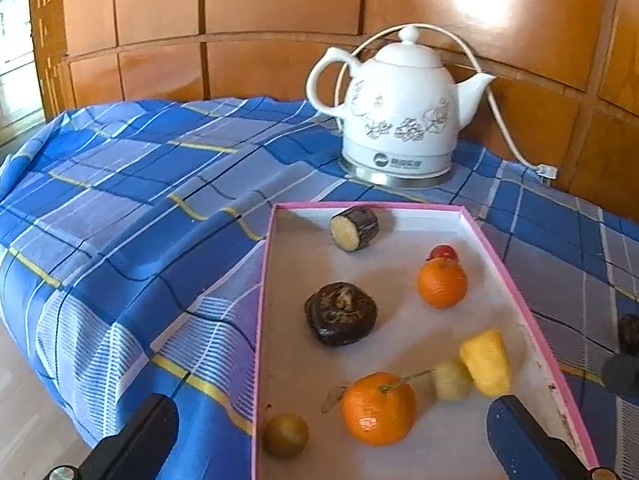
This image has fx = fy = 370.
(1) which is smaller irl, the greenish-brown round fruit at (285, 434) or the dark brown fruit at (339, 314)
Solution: greenish-brown round fruit
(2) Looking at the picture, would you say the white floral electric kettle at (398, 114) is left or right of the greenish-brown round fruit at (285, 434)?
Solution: right
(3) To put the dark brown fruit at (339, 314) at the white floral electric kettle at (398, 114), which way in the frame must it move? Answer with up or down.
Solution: up
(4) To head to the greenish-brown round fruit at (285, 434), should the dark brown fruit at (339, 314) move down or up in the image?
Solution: down
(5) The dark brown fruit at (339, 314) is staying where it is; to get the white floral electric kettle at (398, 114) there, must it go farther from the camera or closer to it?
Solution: closer
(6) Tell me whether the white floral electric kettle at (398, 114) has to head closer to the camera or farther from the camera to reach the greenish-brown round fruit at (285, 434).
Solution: closer
